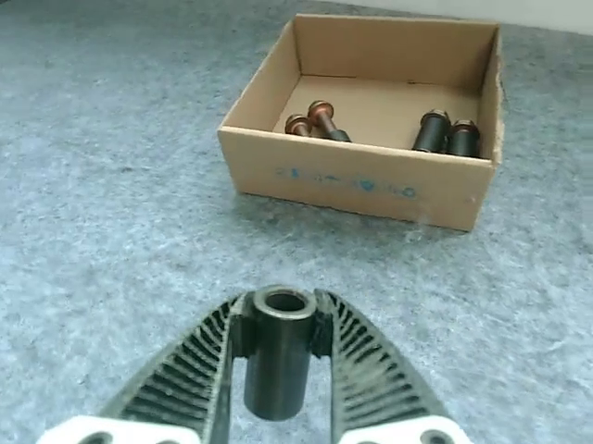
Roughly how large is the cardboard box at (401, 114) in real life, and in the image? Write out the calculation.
Actual size ≈ 16.2 cm
Edge pixels: (245, 89), (502, 131)
Apparent size = √((502 − 245)² + (131 − 89)²) = 260 px
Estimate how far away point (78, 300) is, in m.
0.244
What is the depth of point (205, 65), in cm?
40.7
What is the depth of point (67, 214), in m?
0.292
